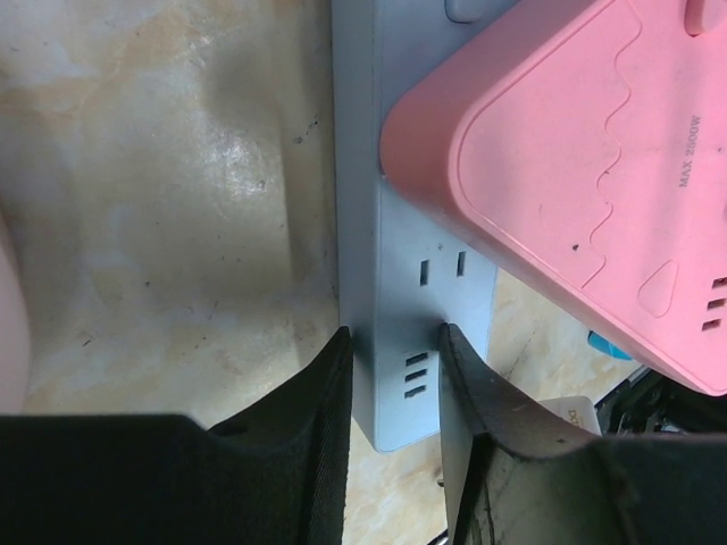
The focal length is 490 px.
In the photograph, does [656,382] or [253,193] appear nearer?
[253,193]

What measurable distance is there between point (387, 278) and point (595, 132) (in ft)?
0.193

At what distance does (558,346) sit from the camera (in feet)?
0.890

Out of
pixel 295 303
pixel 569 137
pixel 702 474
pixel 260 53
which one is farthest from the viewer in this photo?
pixel 295 303

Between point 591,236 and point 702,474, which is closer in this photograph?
point 702,474

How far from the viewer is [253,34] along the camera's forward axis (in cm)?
11.3

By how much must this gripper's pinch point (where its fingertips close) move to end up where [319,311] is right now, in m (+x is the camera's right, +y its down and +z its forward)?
(-0.024, -0.007, 0.007)

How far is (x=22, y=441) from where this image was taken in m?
0.034

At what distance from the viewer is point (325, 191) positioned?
0.140m

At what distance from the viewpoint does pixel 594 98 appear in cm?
9.3

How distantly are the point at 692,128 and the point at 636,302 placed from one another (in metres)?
0.042

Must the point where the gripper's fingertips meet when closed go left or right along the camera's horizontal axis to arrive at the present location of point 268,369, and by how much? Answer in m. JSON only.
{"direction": "left", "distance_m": 0.039}

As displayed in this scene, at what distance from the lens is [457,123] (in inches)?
3.38

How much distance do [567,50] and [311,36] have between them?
0.063 meters

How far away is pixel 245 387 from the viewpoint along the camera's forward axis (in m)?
0.149

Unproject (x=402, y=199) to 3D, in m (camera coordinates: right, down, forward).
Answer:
(0.010, -0.018, 0.117)

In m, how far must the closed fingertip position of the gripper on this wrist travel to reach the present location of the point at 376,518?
0.117

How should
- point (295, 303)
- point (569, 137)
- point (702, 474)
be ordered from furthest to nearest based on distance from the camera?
1. point (295, 303)
2. point (569, 137)
3. point (702, 474)

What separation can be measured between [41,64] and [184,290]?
0.182ft

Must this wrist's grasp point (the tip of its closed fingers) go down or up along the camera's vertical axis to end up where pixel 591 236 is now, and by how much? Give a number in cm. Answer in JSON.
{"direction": "up", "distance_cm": 2.7}

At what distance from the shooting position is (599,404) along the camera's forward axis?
0.353m

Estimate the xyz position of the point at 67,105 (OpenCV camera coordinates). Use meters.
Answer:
(-0.057, -0.032, 0.098)

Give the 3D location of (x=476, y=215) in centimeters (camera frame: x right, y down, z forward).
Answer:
(2.2, -1.1, 9.2)

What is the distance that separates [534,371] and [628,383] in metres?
0.163

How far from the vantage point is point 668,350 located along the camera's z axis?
126mm

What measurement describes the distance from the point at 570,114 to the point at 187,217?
8.8cm
